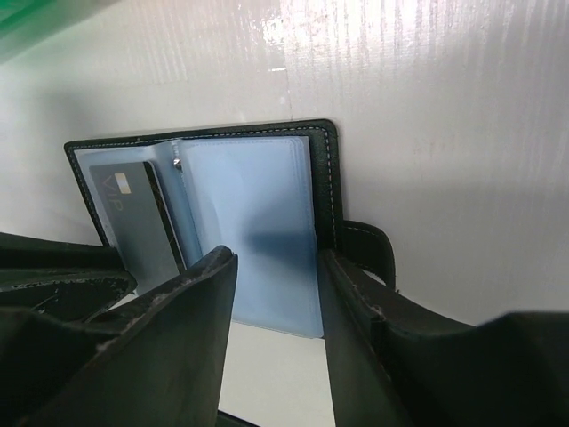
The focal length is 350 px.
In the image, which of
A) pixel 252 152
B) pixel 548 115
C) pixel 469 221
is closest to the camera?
pixel 548 115

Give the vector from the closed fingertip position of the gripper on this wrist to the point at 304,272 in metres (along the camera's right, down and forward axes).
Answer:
(0.012, 0.009, 0.005)

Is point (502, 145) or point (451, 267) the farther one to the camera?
point (451, 267)

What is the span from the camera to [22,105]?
21.2cm

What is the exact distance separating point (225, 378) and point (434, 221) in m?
0.17

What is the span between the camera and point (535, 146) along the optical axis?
0.11m

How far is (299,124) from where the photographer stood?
0.14 m

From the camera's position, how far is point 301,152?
134 millimetres

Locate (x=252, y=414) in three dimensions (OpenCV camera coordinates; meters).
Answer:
(-0.019, 0.134, 0.227)

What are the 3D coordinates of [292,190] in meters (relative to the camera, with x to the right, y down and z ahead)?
(0.004, -0.008, 0.142)

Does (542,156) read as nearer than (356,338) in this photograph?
No

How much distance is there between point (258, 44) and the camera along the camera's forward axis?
0.436ft

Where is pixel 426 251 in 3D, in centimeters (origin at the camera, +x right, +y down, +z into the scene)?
(5.5, 1.6, 13.4)

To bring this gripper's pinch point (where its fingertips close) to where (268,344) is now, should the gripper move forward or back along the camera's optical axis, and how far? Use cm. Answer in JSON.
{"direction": "forward", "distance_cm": 4.6}

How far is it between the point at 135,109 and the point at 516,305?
0.608 feet

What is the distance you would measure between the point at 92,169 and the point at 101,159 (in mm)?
10

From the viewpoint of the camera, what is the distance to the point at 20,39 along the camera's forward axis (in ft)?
0.62

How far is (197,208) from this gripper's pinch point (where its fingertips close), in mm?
47

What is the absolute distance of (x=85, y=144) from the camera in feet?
0.63

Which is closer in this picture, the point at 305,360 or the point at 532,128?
the point at 532,128

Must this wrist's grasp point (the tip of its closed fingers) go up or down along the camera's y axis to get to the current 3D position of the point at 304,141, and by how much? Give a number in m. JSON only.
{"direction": "up", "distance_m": 0.045}

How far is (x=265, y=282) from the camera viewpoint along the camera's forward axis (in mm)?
167

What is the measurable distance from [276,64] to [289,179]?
0.04 m

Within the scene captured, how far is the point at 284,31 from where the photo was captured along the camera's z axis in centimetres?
12.7

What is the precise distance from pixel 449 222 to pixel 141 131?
14.8cm

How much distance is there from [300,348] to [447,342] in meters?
0.16

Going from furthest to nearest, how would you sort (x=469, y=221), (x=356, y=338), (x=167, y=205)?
(x=167, y=205), (x=469, y=221), (x=356, y=338)
